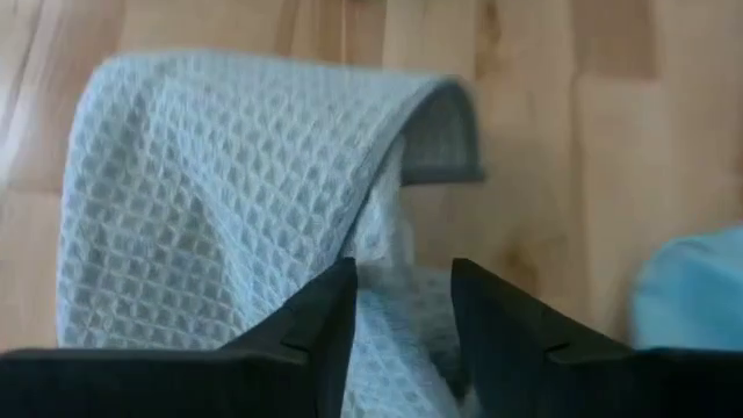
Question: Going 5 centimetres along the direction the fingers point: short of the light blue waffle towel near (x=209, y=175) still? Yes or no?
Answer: no

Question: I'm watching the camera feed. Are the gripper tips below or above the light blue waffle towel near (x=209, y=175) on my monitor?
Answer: below

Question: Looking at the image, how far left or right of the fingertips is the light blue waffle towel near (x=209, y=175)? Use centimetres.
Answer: left by 6.6

